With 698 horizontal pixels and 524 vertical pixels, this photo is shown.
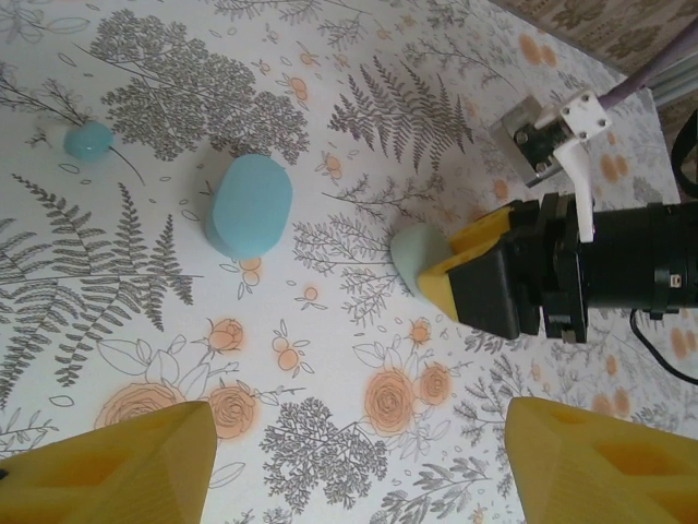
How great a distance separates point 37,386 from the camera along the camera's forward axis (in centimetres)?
18.2

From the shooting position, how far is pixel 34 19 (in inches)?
8.39

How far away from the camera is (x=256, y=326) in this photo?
0.793 feet

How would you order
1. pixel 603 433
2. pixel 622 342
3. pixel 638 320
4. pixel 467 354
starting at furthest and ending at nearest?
pixel 638 320 > pixel 622 342 > pixel 467 354 > pixel 603 433

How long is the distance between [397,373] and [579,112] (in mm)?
187

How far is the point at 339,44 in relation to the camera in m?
0.325

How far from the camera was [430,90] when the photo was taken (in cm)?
37.4

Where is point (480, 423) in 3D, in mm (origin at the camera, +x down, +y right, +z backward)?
(121, 96, -319)

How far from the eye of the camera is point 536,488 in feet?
0.257

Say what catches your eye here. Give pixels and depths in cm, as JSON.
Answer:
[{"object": "white bracket", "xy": [576, 142], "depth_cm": 20.1}, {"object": "teal case", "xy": [250, 204], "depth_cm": 23.0}, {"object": "floral table", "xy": [327, 326], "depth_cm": 26.7}]

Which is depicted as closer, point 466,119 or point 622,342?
point 466,119

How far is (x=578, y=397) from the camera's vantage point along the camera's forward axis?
0.395m

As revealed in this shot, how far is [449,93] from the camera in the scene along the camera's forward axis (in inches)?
15.27

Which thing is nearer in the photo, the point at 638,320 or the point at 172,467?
the point at 172,467

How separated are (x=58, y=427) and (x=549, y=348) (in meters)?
0.369

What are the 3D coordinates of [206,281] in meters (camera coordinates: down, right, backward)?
(0.010, -0.080, -0.232)

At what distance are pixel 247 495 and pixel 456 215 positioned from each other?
0.254 metres

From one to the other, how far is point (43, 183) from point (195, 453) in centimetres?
17.7
